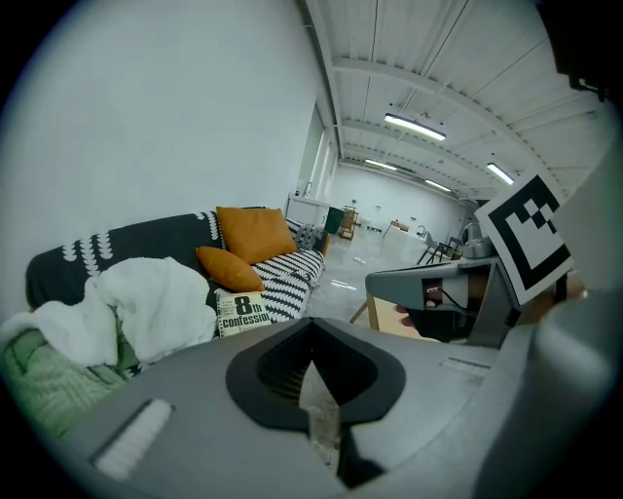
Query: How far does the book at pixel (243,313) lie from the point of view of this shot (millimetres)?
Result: 446 mm.
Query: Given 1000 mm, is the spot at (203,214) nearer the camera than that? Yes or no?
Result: Yes.
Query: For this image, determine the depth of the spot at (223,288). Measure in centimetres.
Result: 57.3 cm.
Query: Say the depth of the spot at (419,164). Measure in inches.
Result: 153.9 in.
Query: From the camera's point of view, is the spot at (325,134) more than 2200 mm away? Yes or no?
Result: Yes.
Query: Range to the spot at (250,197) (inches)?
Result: 42.8 in.
